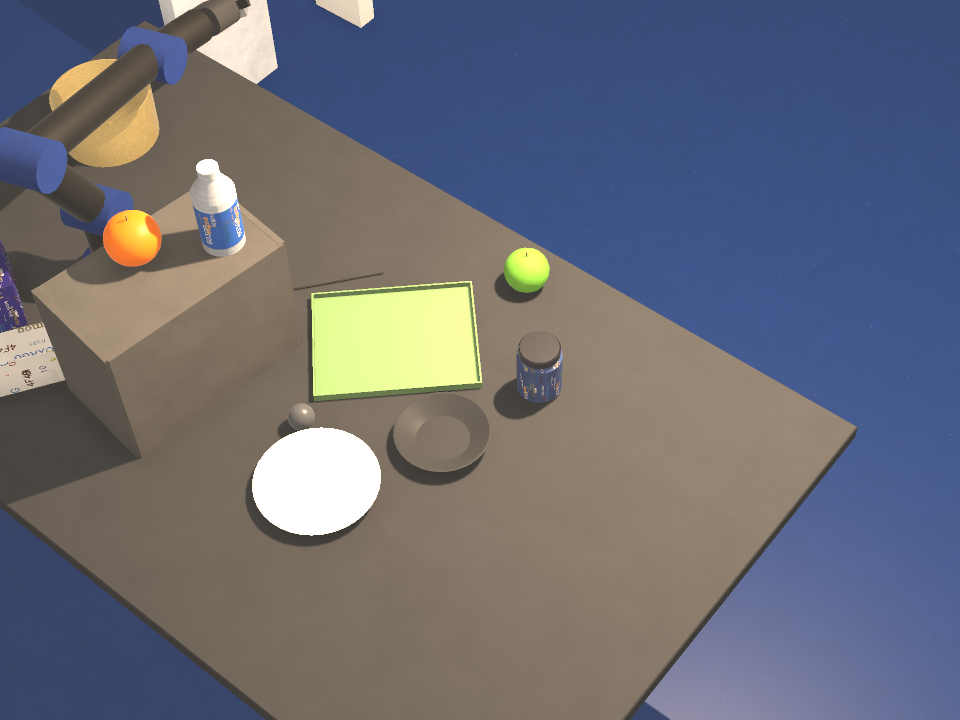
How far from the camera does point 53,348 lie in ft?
7.420

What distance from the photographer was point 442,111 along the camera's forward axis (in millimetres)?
3942

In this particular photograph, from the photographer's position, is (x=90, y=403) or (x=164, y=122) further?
(x=164, y=122)

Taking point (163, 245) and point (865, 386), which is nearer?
point (163, 245)

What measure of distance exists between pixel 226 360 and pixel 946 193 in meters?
2.122

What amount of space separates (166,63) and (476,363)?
68.1cm

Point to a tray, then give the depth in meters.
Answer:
[394,341], 2.379 meters

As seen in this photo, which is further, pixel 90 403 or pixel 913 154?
pixel 913 154

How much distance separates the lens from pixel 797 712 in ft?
9.525

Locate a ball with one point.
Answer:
[301, 416]

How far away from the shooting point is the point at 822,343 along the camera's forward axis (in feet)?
11.306

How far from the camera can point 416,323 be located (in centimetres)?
240.0

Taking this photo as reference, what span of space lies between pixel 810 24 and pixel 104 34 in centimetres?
189.1

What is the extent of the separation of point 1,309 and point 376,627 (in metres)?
0.798

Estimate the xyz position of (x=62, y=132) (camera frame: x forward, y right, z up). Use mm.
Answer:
(2187, -591, 322)

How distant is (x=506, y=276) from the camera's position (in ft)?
7.911

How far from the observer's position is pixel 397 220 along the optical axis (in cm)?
254.0

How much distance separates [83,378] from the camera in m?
2.227

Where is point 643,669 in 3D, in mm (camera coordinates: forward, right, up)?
(2031, 215, -406)
